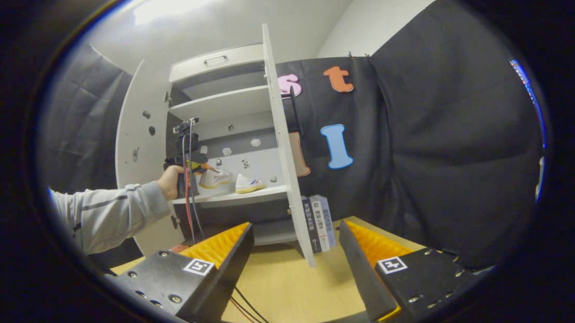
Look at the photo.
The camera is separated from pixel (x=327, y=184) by 105 cm.
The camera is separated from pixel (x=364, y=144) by 103 cm.
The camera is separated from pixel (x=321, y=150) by 106 cm.
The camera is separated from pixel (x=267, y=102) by 81 cm.
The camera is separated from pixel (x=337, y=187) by 104 cm.
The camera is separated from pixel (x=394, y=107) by 96 cm.
